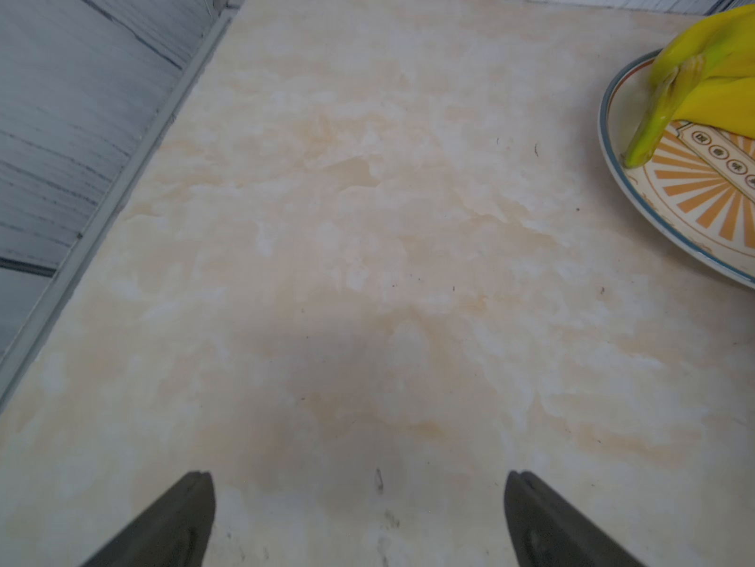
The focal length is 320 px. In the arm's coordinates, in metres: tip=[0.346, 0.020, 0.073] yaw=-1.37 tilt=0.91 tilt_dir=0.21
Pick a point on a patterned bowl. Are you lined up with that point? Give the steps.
Patterned bowl: at (711, 192)
Where the gripper would land if it went straight down: (347, 465)
Gap right in the image ~ 0.238 m
Gap up in the image ~ 0.148 m
Image right, in the arm's axes = (cos(yaw), sin(yaw)) = (cos(-1.37), sin(-1.37)) = (0.199, -0.980)
Image up, in the arm's axes = (-sin(yaw), cos(yaw)) = (0.980, 0.199)
Move = gap right * image right + gap up * image up = 0.238 * (0.199, -0.980) + 0.148 * (0.980, 0.199) = (0.192, -0.204) m
New position = tip + move = (0.346, 0.020) + (0.192, -0.204) = (0.538, -0.184) m
Length of the move = sqrt(0.192**2 + (-0.204)**2) = 0.280 m
Lined up (within 0.02 m)? 0.280 >= 0.02, so no
